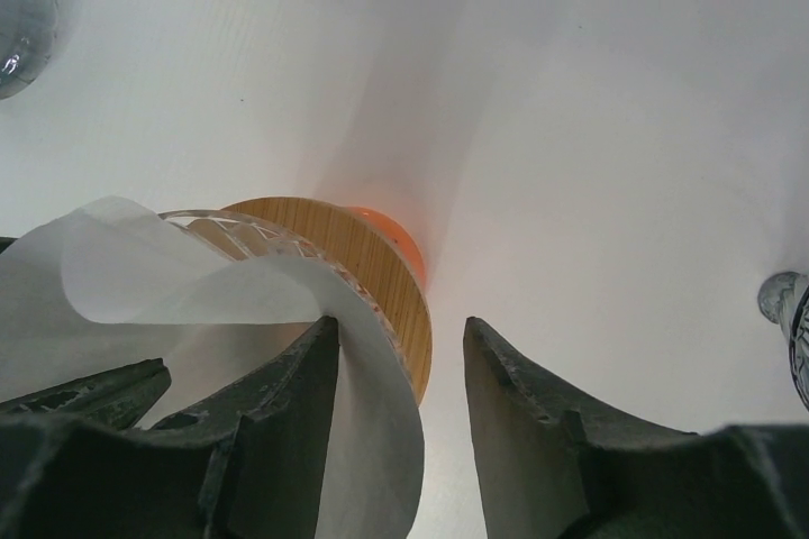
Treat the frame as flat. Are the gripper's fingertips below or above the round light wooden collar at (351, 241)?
The gripper's fingertips appear below the round light wooden collar at (351, 241) in the frame.
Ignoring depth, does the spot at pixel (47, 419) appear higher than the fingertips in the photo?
No.
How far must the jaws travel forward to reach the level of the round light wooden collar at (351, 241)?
Estimated 2.5 centimeters.
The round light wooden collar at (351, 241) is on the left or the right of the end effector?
Left, no doubt.
